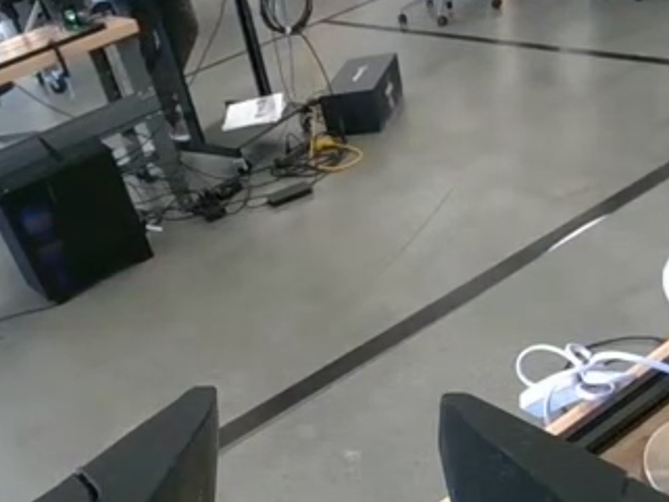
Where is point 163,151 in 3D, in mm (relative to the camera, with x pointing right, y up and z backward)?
(-729, 422, -2847)

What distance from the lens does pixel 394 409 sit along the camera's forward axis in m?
1.738

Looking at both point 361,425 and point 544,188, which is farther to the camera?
point 544,188

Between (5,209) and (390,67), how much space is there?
6.506 ft

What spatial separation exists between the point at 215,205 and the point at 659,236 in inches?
66.45

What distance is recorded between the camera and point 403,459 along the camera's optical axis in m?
1.598

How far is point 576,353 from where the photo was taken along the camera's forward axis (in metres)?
0.563

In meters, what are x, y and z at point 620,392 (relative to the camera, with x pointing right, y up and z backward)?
(0.203, -0.102, -0.496)

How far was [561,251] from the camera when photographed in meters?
2.193

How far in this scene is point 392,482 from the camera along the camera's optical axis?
154.3 centimetres

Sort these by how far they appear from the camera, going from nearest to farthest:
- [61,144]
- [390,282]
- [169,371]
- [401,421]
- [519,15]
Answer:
1. [401,421]
2. [169,371]
3. [390,282]
4. [61,144]
5. [519,15]

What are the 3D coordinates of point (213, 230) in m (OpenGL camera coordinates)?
(-0.507, 0.084, -2.793)

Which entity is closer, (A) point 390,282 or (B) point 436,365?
(B) point 436,365

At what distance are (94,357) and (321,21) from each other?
3.702 metres

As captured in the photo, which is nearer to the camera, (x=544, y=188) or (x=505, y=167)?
(x=544, y=188)

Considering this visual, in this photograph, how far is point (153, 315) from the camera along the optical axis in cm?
234.2

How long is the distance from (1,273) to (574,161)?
2.417 metres

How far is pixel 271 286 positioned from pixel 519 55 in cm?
216.6

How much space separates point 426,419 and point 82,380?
111.9 cm

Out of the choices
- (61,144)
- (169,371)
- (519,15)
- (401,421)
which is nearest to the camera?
(401,421)

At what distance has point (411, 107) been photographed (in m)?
3.457

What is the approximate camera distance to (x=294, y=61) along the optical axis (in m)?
4.179

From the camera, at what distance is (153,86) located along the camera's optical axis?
2.987 meters
